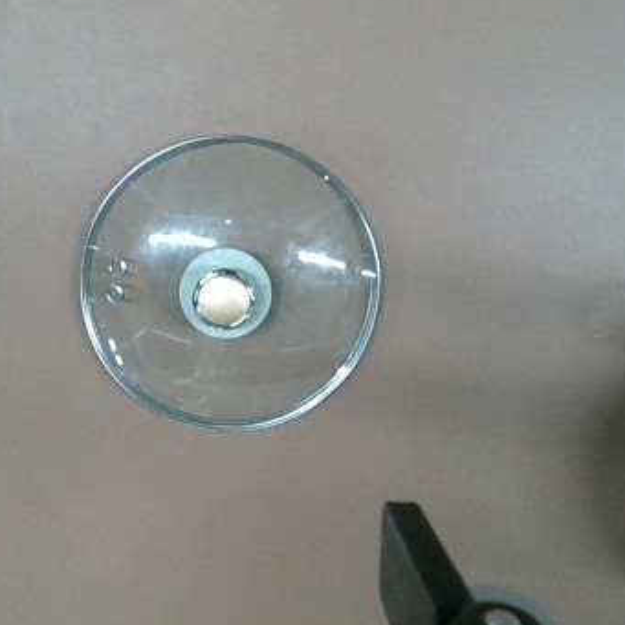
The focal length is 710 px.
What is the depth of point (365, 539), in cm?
60.3
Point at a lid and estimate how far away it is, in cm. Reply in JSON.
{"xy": [231, 263], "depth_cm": 53.5}
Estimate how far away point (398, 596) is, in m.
0.138
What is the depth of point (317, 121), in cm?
55.6
